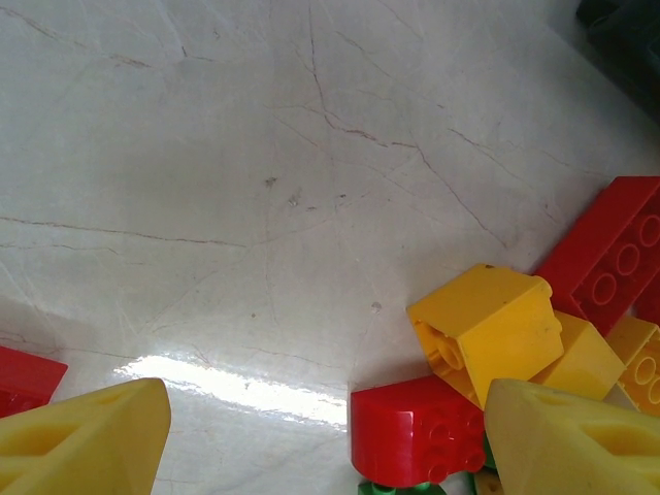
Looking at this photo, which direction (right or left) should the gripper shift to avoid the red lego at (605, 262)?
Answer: Left
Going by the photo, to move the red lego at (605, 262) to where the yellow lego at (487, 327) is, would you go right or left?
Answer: Left
